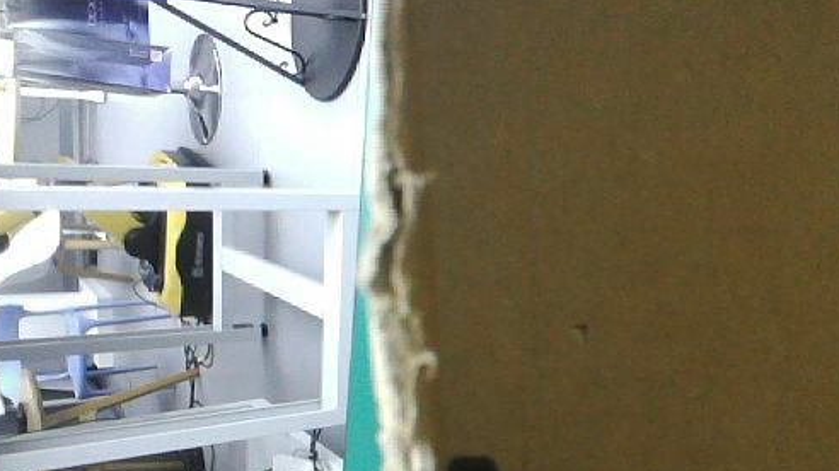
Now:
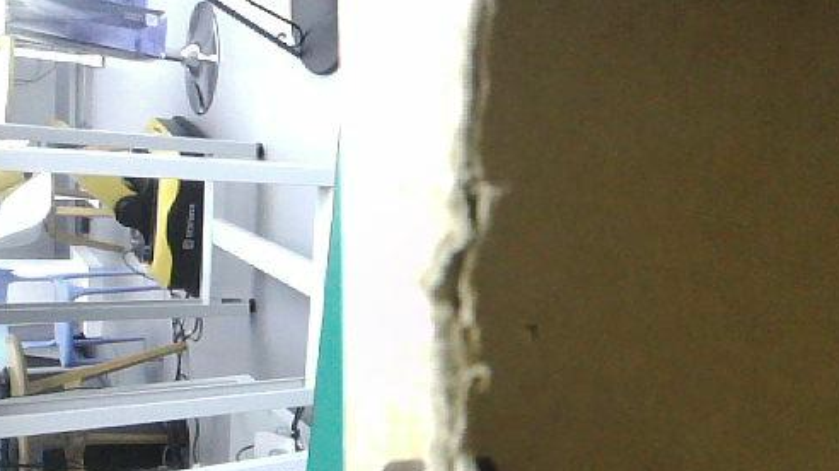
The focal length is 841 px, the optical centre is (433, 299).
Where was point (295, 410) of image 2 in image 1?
[312, 432]
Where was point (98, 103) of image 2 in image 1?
[103, 138]
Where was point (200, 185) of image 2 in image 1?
[208, 215]
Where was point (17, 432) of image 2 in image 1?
[38, 467]
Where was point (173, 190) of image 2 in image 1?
[181, 221]
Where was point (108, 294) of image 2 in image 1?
[119, 325]
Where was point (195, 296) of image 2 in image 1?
[206, 323]
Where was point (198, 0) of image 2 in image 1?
[200, 33]
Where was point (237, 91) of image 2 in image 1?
[241, 120]
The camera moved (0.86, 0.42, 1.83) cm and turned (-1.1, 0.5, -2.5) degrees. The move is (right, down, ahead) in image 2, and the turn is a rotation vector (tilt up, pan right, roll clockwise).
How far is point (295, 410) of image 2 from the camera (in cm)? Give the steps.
Match in image 1: (312, 432)
Lens distortion: small
With the camera's turn undone = (312, 432) rotated by (1.1, -0.5, 2.5) degrees = (300, 410)
Parallax in x = 300 − 295 = 5 px, too small to triangulate
Estimated depth ≈ 253.0 cm
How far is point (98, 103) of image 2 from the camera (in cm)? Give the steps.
Match in image 1: (103, 138)
Lens distortion: small
With the camera's turn undone = (103, 138) rotated by (1.1, -0.5, 2.5) degrees = (101, 106)
Parallax in x = 101 − 98 = 3 px, too small to triangulate
Estimated depth ≈ 524.4 cm
